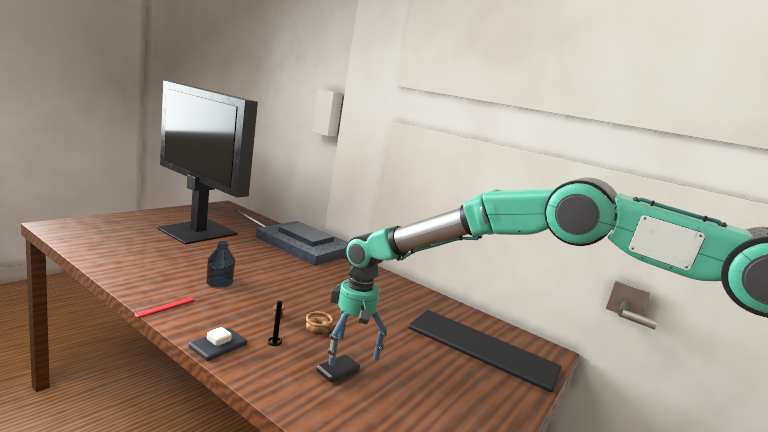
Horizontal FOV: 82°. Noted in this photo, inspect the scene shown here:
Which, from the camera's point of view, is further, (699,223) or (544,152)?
(544,152)

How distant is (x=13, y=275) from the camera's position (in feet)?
8.84

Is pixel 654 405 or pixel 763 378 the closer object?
pixel 763 378

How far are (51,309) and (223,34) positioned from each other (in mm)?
1827

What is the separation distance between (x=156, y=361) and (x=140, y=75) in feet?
6.21

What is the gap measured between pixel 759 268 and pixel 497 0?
4.034 feet

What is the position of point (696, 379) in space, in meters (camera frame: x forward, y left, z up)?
(1.342, -0.945, -0.495)

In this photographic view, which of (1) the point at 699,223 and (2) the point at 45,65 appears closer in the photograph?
(1) the point at 699,223

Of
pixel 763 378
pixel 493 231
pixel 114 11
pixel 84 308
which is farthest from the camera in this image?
pixel 114 11

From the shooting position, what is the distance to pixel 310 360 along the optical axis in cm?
122.5

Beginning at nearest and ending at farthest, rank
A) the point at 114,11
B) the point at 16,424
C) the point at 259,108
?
1. the point at 16,424
2. the point at 259,108
3. the point at 114,11

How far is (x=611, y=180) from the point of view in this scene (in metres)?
1.41

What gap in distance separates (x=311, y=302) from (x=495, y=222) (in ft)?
2.86

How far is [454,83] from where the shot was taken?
1.67m

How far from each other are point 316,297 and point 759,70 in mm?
1467

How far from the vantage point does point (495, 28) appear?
1555 mm

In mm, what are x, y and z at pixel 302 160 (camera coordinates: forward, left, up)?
(2257, 415, 282)

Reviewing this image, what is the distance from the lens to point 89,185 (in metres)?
2.92

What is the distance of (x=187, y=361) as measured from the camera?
1.16m

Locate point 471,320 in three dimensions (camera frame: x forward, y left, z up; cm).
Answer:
(162.5, -32.0, -38.3)

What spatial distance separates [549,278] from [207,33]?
2279 mm

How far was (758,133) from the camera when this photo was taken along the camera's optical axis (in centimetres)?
119.2

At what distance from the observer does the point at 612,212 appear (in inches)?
29.44
